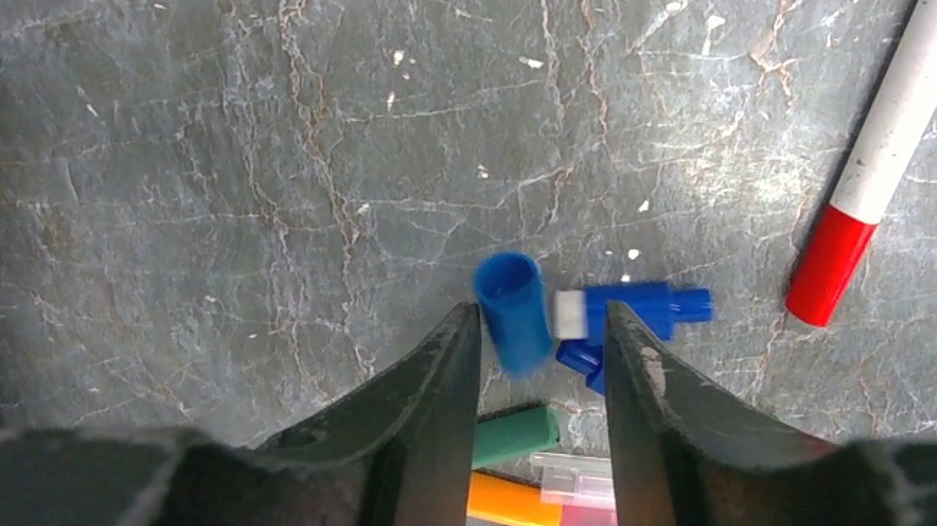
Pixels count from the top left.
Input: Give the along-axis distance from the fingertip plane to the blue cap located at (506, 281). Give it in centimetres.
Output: 0.9 cm
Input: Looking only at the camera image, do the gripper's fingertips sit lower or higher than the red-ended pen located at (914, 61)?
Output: lower
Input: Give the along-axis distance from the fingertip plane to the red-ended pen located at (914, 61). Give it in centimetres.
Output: 3.7 cm
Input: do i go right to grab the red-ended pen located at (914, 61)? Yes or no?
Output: yes
